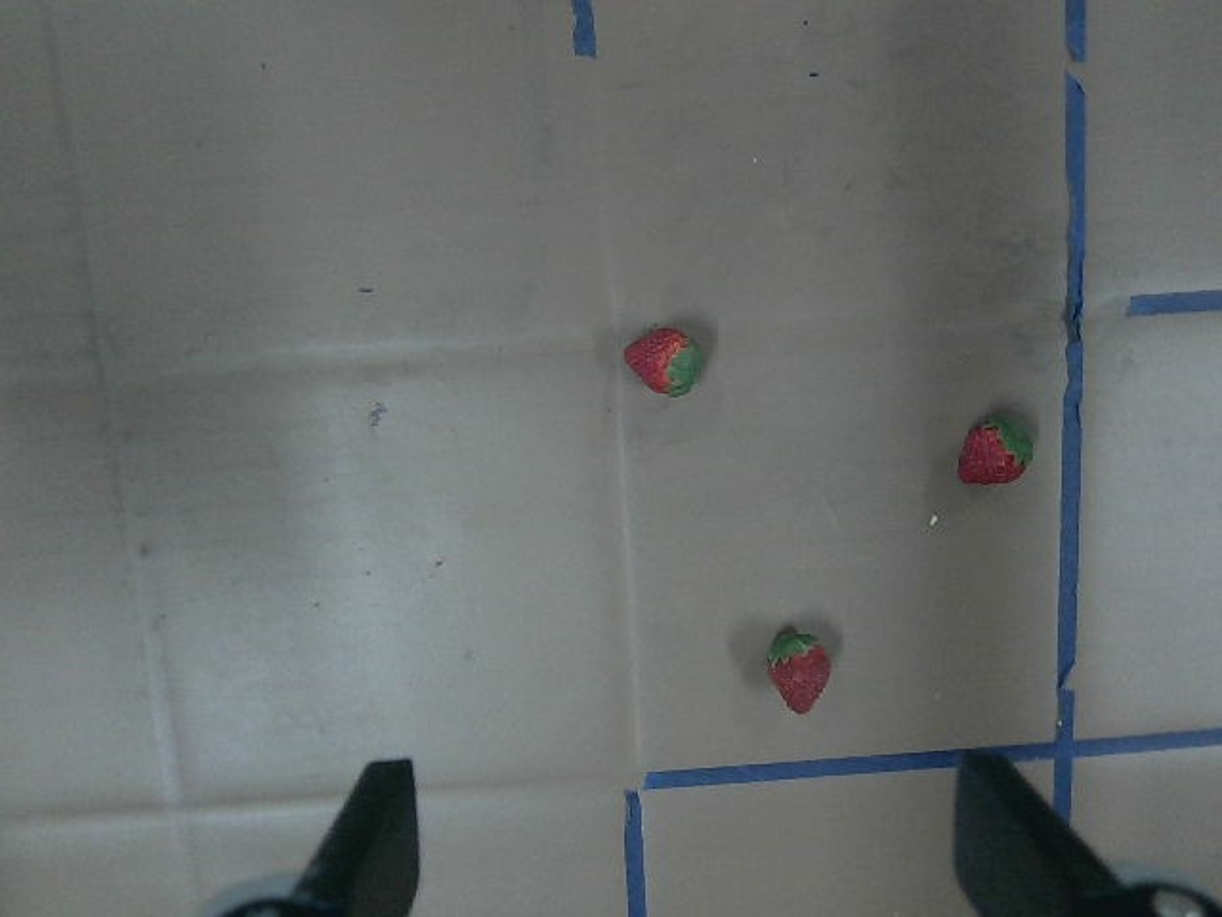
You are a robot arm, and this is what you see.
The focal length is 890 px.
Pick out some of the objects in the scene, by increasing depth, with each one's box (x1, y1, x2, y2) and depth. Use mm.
red strawberry: [624, 329, 703, 397], 417 mm
red strawberry: [959, 418, 1033, 485], 429 mm
red strawberry: [768, 629, 831, 714], 452 mm

